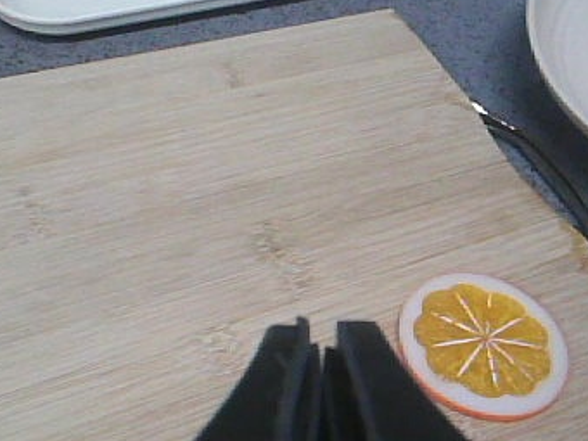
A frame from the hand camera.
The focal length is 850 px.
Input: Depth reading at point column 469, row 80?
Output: approx. 41 centimeters
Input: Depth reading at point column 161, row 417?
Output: approx. 27 centimeters
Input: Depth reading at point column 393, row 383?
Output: approx. 10 centimeters
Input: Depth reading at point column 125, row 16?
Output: approx. 41 centimeters
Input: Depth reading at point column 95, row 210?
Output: approx. 32 centimeters
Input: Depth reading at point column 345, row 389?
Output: approx. 11 centimeters
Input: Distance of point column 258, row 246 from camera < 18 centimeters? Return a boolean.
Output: false
